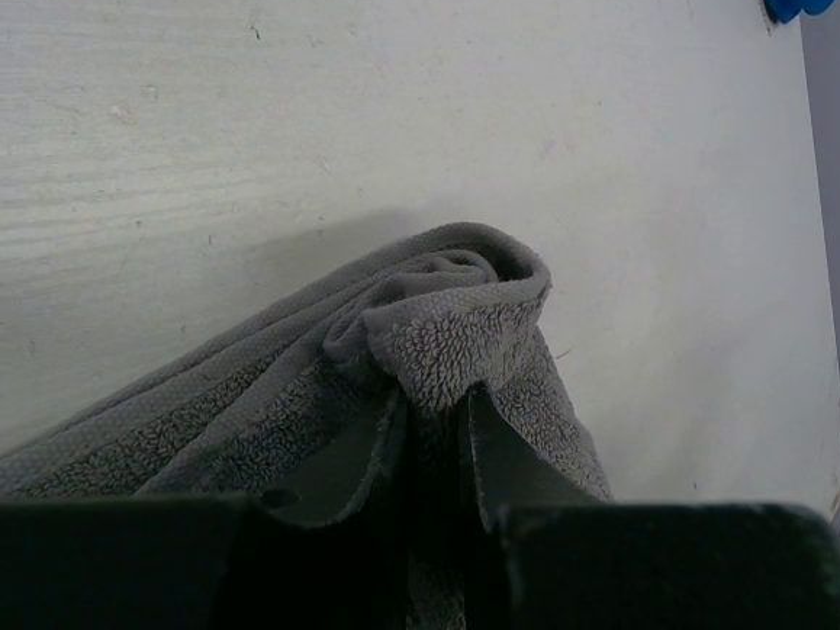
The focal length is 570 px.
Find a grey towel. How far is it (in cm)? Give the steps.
Location: (433, 314)
Edge pixels: (9, 452), (551, 357)
Size in the image = √((551 - 9)² + (452 - 357)²) = 550 px
Actual size ≈ 12.1 cm
Depth = focal length × actual size / size in the image = 570 × 12.1 / 550 = 12.5 cm
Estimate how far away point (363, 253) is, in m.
0.167
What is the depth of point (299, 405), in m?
0.131
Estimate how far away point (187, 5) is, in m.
0.134
